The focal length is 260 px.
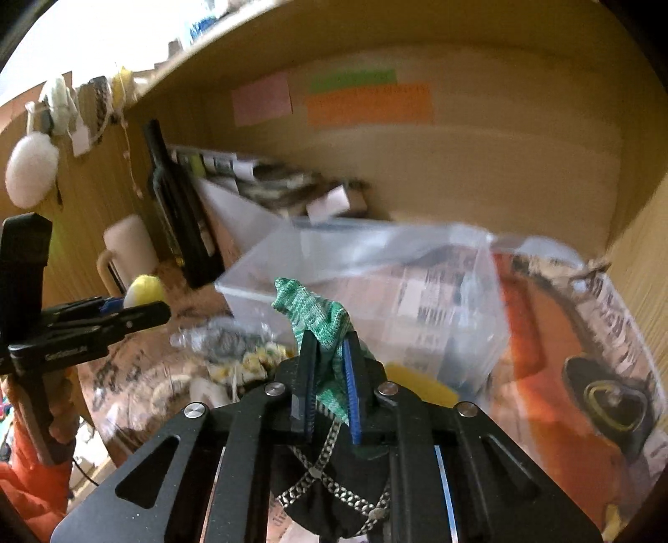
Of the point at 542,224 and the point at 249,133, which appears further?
the point at 249,133

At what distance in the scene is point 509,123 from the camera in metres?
0.236

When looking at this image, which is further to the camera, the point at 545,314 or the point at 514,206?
the point at 514,206

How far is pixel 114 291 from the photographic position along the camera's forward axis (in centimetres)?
31.3

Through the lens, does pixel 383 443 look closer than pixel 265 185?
Yes

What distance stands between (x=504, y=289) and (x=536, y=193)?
152 millimetres

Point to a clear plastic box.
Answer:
(358, 287)

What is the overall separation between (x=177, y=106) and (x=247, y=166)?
0.275m

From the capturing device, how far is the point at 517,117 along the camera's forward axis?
0.736ft

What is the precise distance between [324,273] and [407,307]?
0.415 feet

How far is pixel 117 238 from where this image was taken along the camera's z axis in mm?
304

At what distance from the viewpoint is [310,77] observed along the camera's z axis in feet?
1.083

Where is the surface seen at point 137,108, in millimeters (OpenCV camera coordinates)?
(-339, -297, 285)

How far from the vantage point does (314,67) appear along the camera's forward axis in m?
0.315

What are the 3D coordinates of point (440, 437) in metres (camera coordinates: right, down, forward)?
(0.034, 0.049, 0.062)

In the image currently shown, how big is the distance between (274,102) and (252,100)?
0.186 feet

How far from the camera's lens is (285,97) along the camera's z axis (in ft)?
1.214

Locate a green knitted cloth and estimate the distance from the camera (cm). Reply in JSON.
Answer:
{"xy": [319, 315], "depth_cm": 12.6}

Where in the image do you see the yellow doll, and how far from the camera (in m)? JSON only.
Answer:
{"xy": [144, 290], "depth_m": 0.172}

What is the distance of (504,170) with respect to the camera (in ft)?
0.907
